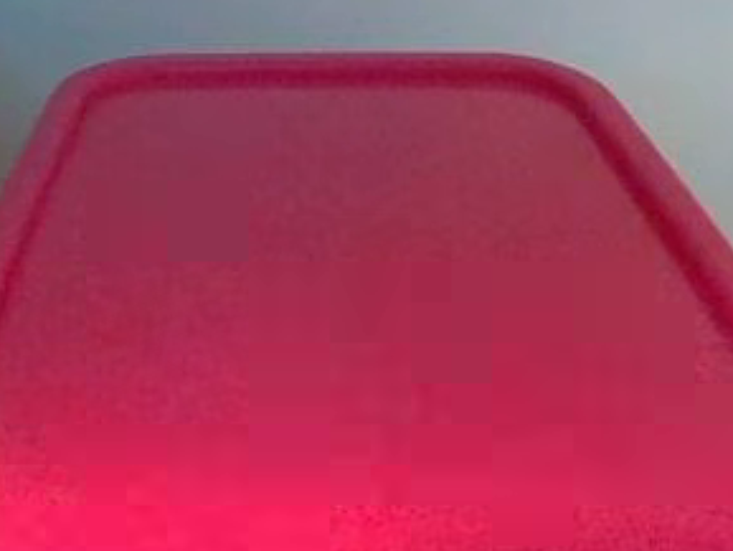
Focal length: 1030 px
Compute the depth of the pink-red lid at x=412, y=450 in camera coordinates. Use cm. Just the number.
6.2
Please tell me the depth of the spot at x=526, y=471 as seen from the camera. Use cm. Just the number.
6.2
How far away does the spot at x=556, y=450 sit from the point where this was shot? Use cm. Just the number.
6.3
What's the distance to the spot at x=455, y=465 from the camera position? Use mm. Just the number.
62
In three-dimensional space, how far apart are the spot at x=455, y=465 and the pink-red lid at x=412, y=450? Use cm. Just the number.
0.3
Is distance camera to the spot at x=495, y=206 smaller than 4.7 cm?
no
